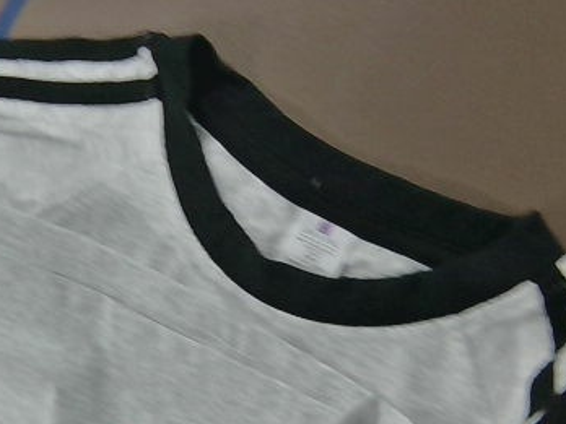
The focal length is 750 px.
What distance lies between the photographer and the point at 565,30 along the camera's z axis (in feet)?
0.999

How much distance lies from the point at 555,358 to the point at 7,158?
261 millimetres

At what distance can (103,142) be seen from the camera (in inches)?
13.65

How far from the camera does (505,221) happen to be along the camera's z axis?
30.6 centimetres

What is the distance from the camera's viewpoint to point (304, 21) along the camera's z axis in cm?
32.7

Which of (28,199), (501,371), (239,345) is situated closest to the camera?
(501,371)

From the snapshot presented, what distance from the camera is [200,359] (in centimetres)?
33.3

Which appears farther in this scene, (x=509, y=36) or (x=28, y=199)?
(x=28, y=199)

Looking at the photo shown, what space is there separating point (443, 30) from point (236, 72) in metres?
0.087

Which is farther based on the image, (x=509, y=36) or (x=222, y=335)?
(x=222, y=335)

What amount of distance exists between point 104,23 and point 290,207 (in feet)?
0.403

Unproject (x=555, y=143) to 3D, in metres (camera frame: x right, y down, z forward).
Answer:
(0.105, -0.026, 0.304)

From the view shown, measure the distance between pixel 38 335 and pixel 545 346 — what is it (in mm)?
226

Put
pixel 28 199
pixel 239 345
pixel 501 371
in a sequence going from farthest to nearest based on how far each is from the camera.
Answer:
pixel 28 199 → pixel 239 345 → pixel 501 371

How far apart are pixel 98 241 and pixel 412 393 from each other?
0.512 ft

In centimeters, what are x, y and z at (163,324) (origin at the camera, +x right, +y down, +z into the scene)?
(-5.4, 5.1, 33.7)

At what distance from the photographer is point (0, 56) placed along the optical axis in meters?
0.359

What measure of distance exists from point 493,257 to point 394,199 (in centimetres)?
4.5

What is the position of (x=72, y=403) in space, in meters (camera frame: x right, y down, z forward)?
(-0.100, 0.092, 0.347)

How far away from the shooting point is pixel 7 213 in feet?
1.174

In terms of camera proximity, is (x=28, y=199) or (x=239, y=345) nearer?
(x=239, y=345)

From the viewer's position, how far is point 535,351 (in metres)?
0.302

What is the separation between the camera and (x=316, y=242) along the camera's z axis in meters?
0.323
